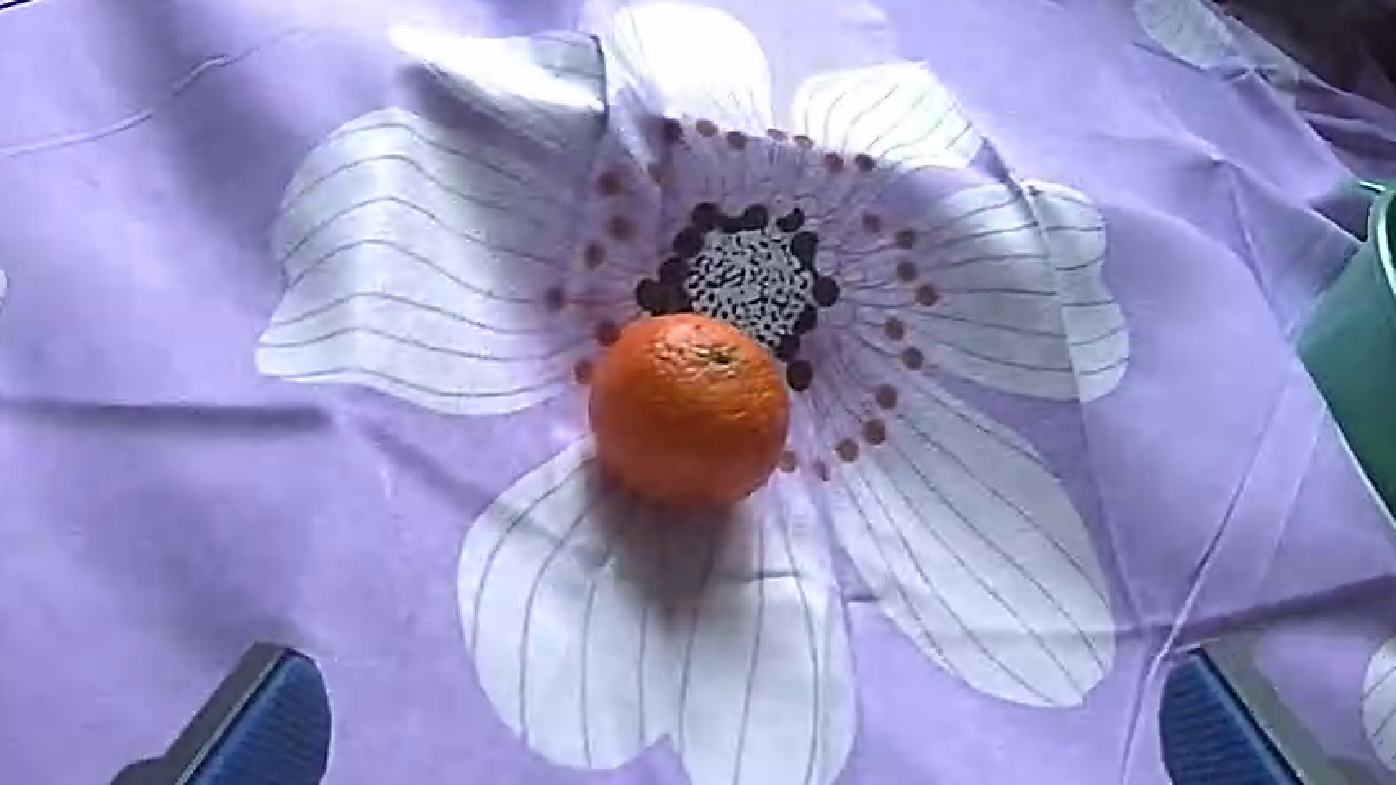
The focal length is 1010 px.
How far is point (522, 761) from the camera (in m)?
0.157
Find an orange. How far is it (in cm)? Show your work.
Location: (686, 396)
Endpoints: (589, 411), (789, 411)
Span in pixels = 789 - 589 = 200 px
Physical span ≈ 4.1 cm
Distance from the camera = focal length * physical span / span in pixels = 1010 * 4.1 / 200 = 20.7 cm
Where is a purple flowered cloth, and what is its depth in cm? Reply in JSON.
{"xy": [95, 241], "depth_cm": 19.1}
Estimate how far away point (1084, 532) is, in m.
0.251
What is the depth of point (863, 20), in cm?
36.1
